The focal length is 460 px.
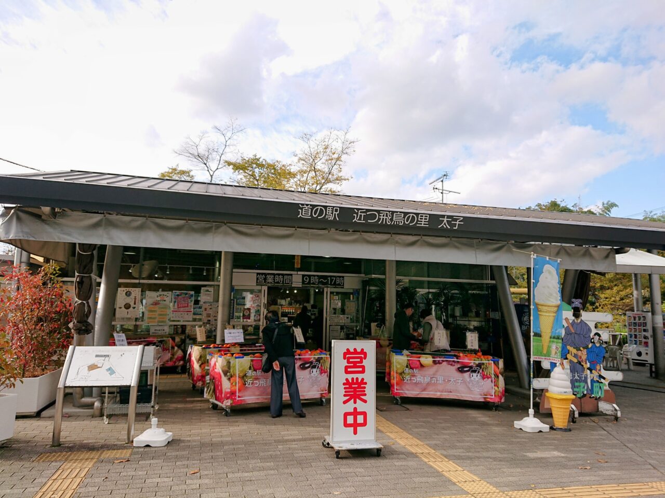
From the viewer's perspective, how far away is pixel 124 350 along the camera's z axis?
6.35 meters

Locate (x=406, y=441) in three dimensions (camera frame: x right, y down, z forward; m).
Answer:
(1.03, 2.67, 6.43)

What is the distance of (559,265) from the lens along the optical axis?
26.9ft

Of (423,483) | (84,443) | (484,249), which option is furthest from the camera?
(484,249)

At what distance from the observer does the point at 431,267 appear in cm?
1426

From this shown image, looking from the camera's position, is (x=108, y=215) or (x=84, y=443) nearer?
(x=84, y=443)

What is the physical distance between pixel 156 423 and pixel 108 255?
3.83m

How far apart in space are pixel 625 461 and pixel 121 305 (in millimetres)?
11205

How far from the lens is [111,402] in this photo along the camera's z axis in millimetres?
8000

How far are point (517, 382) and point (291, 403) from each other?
22.6 ft

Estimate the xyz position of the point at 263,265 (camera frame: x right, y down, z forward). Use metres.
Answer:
(-1.95, 0.48, 13.18)

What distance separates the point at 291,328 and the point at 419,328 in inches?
251

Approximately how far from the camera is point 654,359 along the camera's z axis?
43.8 ft

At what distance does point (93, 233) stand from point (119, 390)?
105 inches

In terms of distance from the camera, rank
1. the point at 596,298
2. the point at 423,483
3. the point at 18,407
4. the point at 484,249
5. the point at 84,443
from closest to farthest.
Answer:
1. the point at 423,483
2. the point at 84,443
3. the point at 18,407
4. the point at 484,249
5. the point at 596,298

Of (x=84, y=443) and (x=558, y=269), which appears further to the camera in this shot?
(x=558, y=269)

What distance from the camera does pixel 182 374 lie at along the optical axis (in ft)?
39.8

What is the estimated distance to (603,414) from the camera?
8617 mm

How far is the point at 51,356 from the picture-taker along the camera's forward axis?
812cm

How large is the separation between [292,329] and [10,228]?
4849 millimetres

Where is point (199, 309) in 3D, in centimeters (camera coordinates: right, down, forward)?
(-362, 166, 1262)

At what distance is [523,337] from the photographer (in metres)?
15.5

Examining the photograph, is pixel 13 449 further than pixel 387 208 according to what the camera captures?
No
